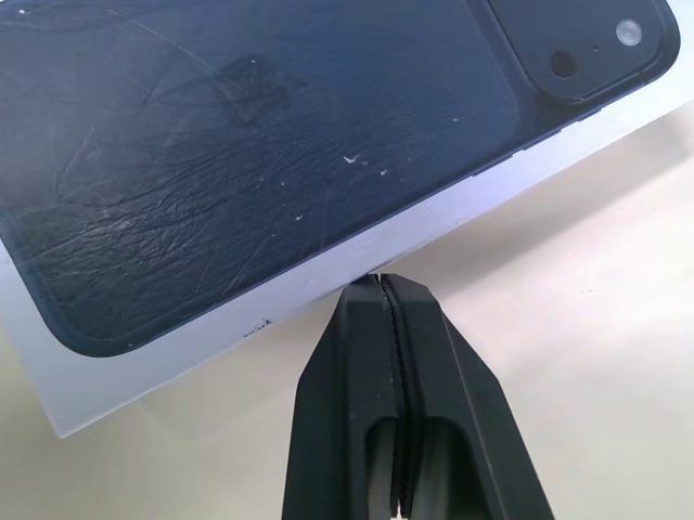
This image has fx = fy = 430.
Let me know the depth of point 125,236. From the viewpoint of this photo, point 125,236 is 89 mm away.
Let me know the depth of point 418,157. From the viewpoint of this photo, point 418,157 is 96 mm away.
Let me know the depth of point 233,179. From the viewpoint of this photo, point 233,179 is 93 mm away.
